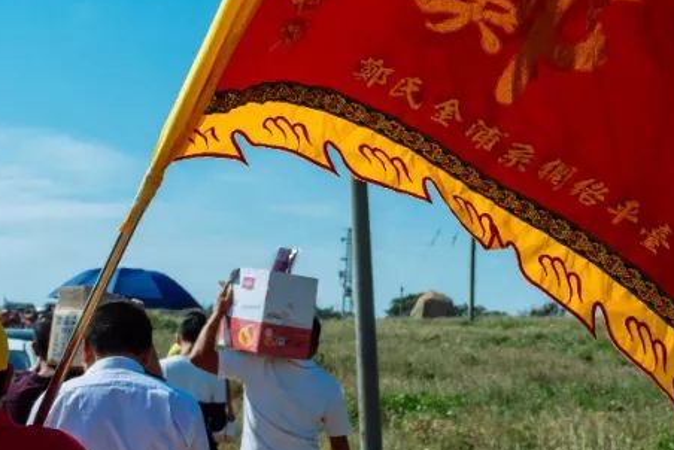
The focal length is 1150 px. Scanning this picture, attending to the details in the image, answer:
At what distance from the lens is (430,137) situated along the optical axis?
144 inches

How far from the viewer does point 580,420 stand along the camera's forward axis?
499 inches

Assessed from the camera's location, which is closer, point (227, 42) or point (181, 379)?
point (227, 42)

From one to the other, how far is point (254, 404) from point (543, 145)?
2.92m

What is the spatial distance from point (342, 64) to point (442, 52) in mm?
341

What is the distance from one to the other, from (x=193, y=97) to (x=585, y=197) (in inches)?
48.7

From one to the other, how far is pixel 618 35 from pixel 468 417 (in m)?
11.7

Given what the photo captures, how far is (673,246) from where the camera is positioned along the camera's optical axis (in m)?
3.35

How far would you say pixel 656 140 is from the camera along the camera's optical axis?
333 centimetres

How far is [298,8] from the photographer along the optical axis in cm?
363

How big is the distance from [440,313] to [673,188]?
6645cm

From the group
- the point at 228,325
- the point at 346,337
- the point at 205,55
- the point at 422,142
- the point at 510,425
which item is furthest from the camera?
the point at 346,337

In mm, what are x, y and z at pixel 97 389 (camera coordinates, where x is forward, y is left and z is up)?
(3968, 816, -562)

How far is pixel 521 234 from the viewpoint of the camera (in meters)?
3.56

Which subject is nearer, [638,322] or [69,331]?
[638,322]

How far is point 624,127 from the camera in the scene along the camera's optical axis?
3.37m

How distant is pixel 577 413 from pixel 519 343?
2314cm

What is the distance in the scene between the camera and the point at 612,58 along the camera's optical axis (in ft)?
11.0

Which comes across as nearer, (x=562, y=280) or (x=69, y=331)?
(x=562, y=280)

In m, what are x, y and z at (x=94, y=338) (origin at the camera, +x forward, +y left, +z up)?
(4.18, 0.87, -0.41)

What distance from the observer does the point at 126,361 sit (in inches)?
162

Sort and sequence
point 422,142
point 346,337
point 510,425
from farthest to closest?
point 346,337 > point 510,425 > point 422,142

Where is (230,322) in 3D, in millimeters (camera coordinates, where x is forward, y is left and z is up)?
(5914, 543, -499)
